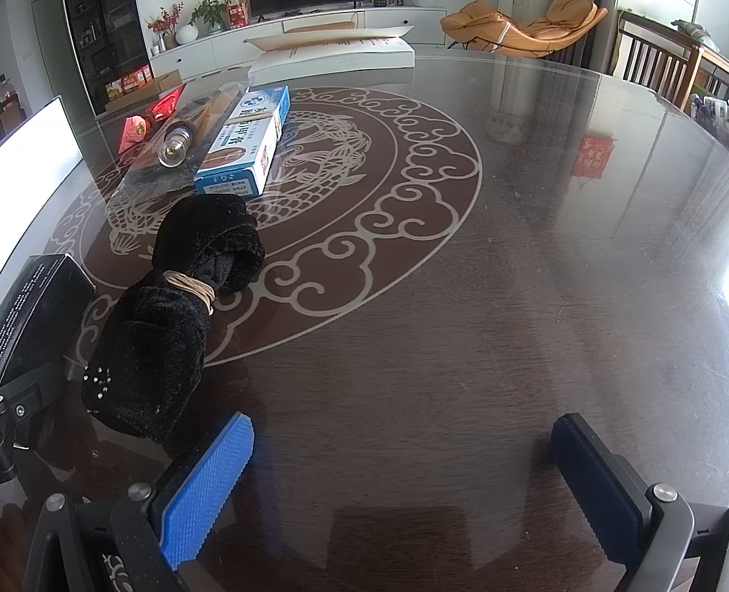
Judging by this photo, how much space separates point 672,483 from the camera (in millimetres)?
82

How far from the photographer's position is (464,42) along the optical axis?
1.573 meters

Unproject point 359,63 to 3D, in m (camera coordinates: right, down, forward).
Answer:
(-0.013, -0.284, 0.367)

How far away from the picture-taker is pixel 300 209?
0.630ft

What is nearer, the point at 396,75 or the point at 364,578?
the point at 364,578

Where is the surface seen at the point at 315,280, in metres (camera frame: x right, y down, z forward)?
(-0.022, -0.007, 0.157)

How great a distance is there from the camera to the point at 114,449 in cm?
11.1

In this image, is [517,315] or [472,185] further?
[472,185]

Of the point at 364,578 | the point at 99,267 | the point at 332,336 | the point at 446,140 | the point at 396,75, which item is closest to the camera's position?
the point at 364,578

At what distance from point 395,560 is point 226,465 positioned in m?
0.058

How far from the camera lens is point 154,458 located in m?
0.109

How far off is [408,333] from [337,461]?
5.6 cm

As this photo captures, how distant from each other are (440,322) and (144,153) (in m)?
0.294

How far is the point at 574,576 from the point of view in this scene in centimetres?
7.1

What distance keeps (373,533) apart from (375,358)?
6.3 centimetres

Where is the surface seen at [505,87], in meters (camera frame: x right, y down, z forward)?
(0.151, -0.238, 0.324)

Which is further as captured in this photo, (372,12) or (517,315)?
(372,12)

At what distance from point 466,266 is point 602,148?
0.210 meters

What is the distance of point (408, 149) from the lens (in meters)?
0.227

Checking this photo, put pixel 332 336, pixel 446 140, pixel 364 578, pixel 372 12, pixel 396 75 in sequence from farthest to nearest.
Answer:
pixel 372 12 → pixel 396 75 → pixel 446 140 → pixel 332 336 → pixel 364 578

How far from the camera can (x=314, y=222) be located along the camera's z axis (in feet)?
0.602

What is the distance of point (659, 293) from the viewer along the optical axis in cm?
13.8
